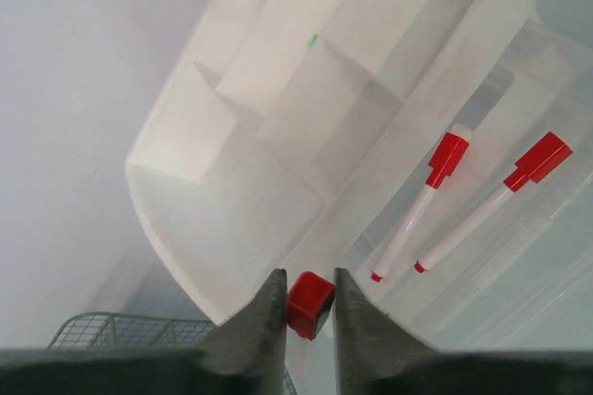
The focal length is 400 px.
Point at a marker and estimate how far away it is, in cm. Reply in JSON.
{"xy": [550, 150], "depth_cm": 20.4}
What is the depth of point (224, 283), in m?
0.256
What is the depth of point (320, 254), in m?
0.218
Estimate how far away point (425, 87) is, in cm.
18.0
